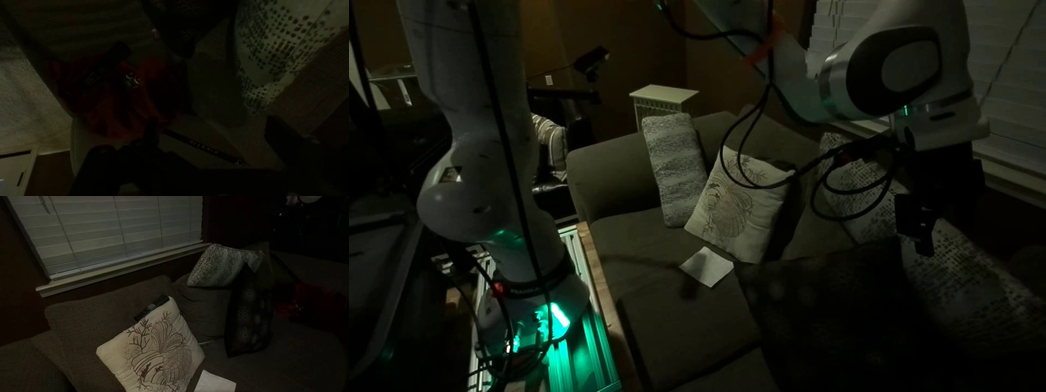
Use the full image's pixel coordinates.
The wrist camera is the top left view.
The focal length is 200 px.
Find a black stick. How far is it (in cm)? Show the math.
Position in the image: (201, 146)
Endpoints: (164, 130), (246, 165)
Apparent size = √((246 − 164)² + (165 − 130)²) = 89 px
Physical size ≈ 36.7 cm
Distance = focal length × physical size ÷ apparent size = 200 × 36.7 ÷ 89 = 82.5 cm
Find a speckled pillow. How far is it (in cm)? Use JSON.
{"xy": [275, 52], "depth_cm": 23.5}
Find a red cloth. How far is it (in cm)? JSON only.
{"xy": [114, 103], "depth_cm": 77.0}
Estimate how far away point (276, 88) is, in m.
0.266
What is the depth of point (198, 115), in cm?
84.2
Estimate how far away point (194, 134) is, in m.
0.851
